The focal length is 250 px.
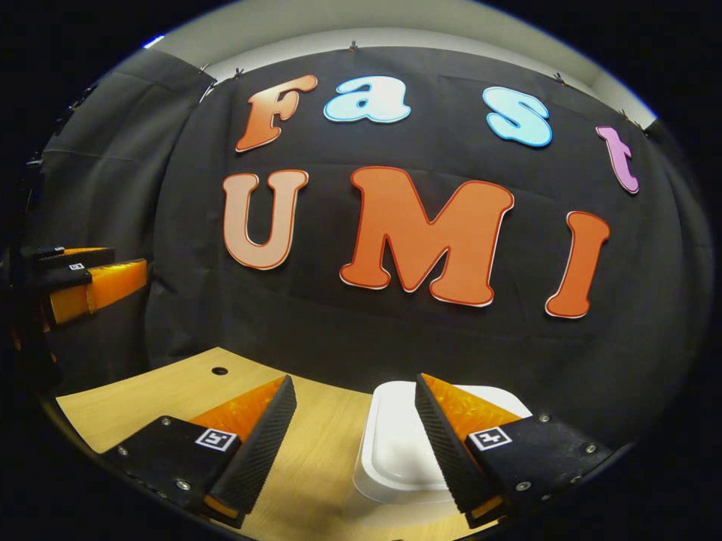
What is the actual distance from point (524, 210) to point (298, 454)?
2.415 ft

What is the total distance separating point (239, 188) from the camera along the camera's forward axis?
0.563 meters

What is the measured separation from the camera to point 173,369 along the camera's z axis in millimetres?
499

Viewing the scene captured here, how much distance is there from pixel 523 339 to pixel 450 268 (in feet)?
0.943

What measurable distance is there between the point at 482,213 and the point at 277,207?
0.464 m

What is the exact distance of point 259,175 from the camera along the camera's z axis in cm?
54.4

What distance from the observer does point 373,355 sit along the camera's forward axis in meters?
0.569

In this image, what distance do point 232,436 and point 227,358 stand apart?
0.757 meters

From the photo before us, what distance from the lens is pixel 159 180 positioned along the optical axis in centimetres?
45.7

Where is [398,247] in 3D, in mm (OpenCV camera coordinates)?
(78, -54, 494)

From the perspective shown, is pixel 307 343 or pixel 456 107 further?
pixel 307 343

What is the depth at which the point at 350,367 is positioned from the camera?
0.595 m

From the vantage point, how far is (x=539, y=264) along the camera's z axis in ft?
1.405

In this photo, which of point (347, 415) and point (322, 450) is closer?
point (322, 450)

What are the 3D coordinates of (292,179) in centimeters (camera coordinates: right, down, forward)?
(-16.2, -24.9, 52.1)

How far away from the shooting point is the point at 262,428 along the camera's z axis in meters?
0.079

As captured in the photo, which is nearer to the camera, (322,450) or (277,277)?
(322,450)

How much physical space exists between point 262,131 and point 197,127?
8.94 inches

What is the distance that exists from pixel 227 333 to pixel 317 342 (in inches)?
13.36

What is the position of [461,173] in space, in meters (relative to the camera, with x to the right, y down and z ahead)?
(0.210, -0.230, 0.432)

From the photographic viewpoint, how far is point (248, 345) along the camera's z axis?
66.6cm
